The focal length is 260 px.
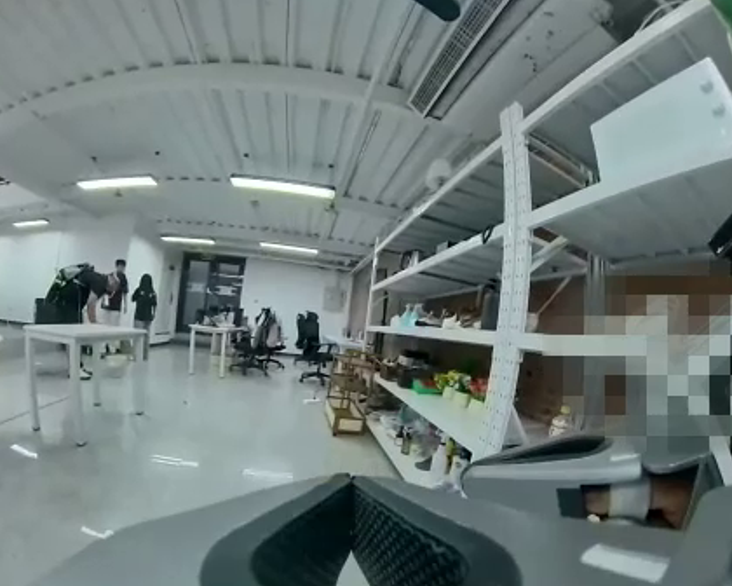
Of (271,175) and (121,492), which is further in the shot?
(271,175)

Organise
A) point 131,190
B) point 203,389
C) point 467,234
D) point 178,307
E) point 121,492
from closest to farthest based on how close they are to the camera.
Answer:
1. point 121,492
2. point 467,234
3. point 203,389
4. point 131,190
5. point 178,307

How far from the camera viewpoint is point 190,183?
333.5 centimetres

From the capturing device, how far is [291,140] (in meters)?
2.644

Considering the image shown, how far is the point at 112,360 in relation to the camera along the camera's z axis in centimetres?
249.3

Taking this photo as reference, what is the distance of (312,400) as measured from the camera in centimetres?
298.2

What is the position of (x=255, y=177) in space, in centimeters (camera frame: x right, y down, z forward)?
(-118.2, -131.6, 274.3)

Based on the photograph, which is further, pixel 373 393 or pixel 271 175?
pixel 271 175

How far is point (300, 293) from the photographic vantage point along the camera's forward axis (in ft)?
17.704

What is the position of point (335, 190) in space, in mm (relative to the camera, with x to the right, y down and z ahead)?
(-331, -1166, 2982)

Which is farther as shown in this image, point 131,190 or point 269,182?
point 131,190

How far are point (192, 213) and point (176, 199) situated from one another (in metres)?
0.591

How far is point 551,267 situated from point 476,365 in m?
0.835

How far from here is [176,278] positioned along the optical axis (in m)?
5.163

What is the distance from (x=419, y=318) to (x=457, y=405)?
2.185 ft

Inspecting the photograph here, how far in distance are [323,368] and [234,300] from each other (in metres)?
2.381

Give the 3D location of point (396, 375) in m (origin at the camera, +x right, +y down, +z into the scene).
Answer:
(0.231, 0.603, 1.868)

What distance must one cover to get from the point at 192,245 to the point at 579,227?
611.9 centimetres

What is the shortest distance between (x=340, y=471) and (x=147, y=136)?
3.805 meters

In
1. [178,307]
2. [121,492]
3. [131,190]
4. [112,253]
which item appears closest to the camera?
[121,492]

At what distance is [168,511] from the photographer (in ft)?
2.458

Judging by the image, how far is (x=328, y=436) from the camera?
198.6 centimetres

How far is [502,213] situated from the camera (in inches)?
66.01
